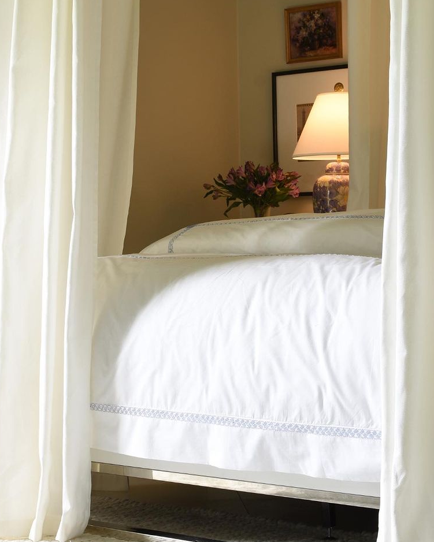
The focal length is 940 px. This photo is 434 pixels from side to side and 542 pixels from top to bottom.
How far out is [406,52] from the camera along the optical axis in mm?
1913

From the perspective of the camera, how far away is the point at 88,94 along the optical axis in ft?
8.34

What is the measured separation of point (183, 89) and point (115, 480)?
230cm

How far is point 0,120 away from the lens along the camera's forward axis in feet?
8.75

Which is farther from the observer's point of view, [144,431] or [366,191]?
[366,191]

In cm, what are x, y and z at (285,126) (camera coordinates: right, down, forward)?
(35, -74, 486)

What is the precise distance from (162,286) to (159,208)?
205cm

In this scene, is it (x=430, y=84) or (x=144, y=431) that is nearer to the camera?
(x=430, y=84)

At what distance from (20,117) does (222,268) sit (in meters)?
0.70

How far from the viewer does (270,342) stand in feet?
7.47

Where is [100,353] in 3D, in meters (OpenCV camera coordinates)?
(-0.32, 0.23, 2.59)

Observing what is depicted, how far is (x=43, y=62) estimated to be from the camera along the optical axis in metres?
2.62

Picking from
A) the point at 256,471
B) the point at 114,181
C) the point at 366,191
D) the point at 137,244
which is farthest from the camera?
the point at 137,244

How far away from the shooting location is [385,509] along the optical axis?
1.95 m

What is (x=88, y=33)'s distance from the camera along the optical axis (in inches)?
99.7

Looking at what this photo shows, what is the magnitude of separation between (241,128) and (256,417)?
302cm

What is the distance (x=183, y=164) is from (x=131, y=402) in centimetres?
239

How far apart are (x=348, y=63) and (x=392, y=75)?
6.85ft

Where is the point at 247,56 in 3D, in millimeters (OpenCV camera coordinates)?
(161, -1147, 5033)

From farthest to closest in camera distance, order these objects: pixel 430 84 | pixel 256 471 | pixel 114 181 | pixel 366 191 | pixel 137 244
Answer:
1. pixel 137 244
2. pixel 366 191
3. pixel 114 181
4. pixel 256 471
5. pixel 430 84

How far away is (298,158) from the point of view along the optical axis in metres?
4.25

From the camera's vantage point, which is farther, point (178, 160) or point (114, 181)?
point (178, 160)

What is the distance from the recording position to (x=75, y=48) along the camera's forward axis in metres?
2.49
